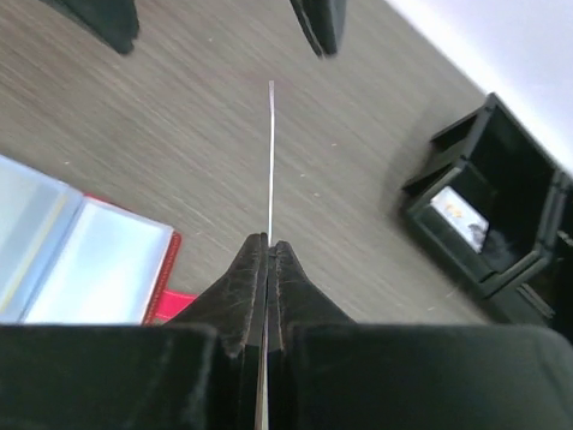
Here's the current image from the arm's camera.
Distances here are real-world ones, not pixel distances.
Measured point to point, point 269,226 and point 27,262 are 0.171 m apart.
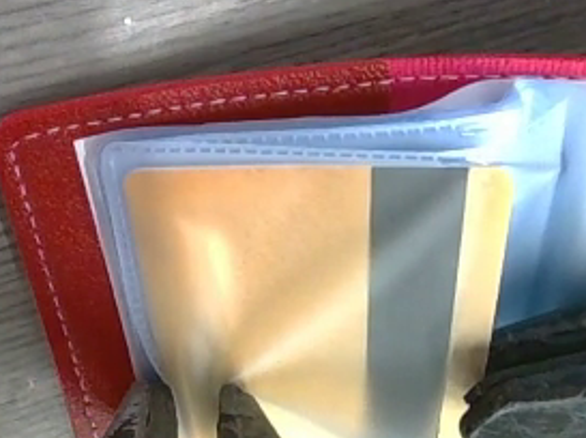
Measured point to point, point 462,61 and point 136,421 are 0.073 m apart.
